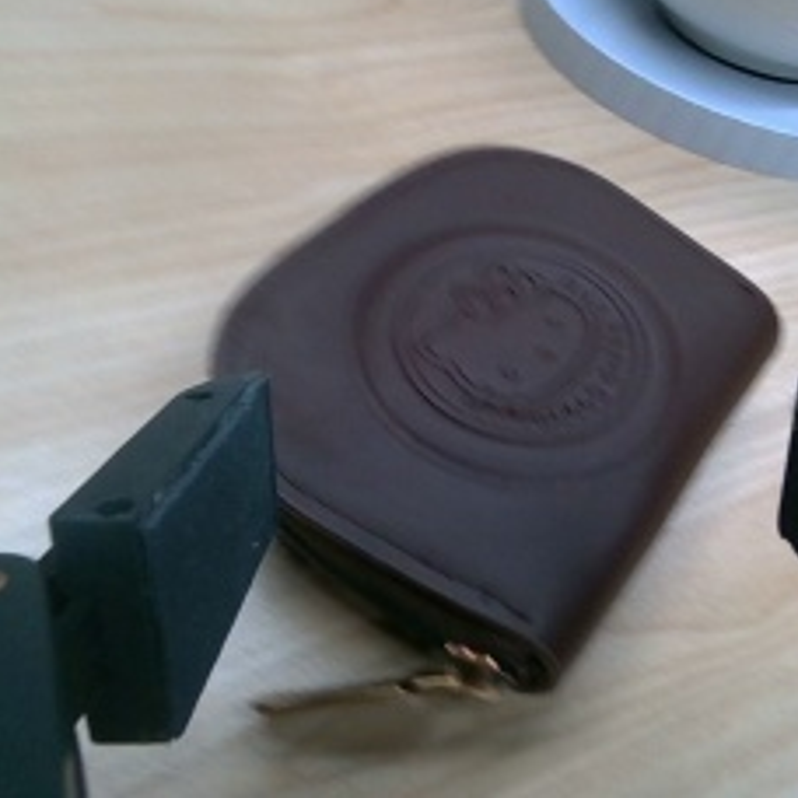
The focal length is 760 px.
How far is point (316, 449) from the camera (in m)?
0.125
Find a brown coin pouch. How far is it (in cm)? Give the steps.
Location: (505, 344)
Opposite edges: (282, 260), (663, 514)
Apparent size = √((663 − 282)² + (514 − 260)²) = 458 px
Physical size ≈ 8.4 cm
Distance = focal length × physical size / apparent size = 760 × 8.4 / 458 = 13.9 cm
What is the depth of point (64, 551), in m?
0.065
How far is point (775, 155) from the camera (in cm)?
24.1
